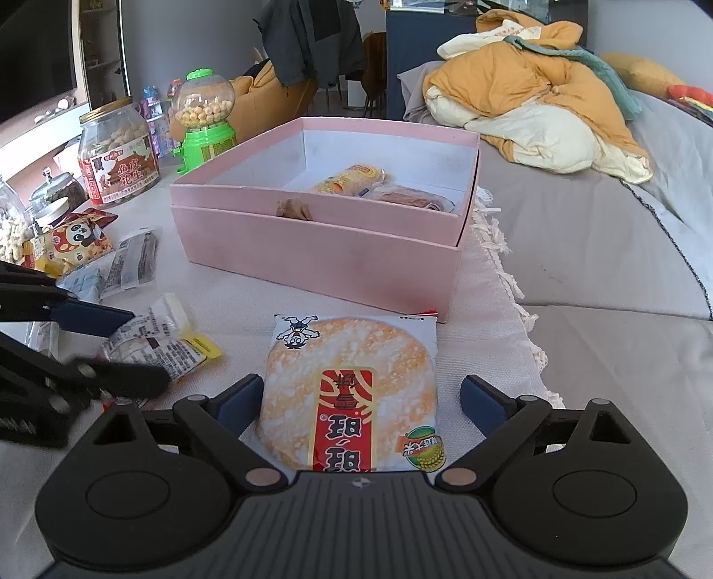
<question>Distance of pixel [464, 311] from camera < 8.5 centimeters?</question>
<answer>no</answer>
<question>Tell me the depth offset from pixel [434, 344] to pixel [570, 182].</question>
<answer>about 38.8 centimeters</answer>
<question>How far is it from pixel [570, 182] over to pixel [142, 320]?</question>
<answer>about 71.5 centimeters</answer>
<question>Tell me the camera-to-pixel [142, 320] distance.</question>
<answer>about 16.7 centimeters</answer>
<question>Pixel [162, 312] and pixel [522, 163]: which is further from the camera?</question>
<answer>pixel [522, 163]</answer>
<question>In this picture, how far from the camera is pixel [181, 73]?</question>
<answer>about 242.4 centimeters</answer>
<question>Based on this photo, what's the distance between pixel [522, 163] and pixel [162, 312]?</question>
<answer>about 69.5 centimeters</answer>
